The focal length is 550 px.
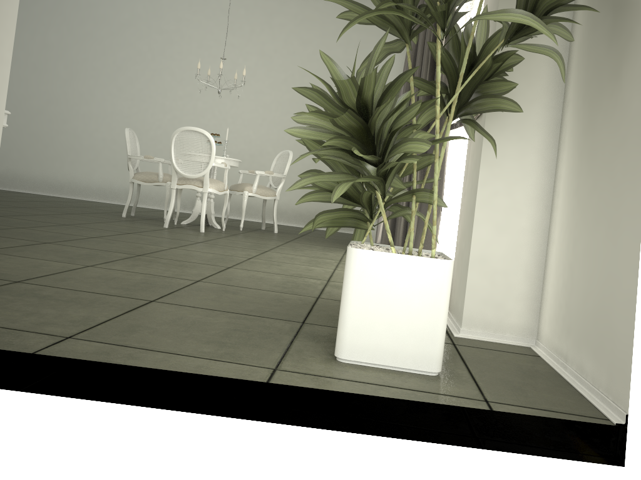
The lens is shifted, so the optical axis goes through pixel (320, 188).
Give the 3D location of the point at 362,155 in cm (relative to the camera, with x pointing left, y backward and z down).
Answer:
(-11, -150, -9)

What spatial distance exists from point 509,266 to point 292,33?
7312 millimetres

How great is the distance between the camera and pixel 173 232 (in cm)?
532

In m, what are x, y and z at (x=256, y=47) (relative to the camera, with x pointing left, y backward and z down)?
(1.03, -8.95, -2.27)

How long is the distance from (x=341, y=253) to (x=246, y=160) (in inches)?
161

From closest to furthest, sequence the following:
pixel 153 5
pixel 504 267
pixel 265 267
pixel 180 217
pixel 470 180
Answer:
pixel 504 267 < pixel 470 180 < pixel 265 267 < pixel 180 217 < pixel 153 5

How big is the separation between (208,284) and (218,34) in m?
7.02

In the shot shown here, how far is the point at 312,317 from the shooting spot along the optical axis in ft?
7.50

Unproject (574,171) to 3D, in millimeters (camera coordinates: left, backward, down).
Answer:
(-935, -2035, -60)

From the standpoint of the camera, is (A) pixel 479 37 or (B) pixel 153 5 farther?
(B) pixel 153 5

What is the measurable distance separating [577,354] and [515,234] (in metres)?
0.58

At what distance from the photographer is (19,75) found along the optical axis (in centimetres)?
933

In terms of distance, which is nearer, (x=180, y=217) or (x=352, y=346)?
(x=352, y=346)

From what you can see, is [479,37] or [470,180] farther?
[470,180]

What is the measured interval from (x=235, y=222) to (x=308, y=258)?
3.78 meters

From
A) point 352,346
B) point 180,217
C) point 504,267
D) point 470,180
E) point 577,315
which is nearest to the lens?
point 352,346

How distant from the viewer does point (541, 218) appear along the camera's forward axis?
2253mm

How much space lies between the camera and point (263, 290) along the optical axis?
109 inches

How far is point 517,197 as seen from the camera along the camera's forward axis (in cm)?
227

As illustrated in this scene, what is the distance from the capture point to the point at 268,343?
5.94ft

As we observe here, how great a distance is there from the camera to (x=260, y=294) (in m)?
2.66

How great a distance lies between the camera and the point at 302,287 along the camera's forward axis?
2.99 metres

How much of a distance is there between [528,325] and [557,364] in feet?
0.97
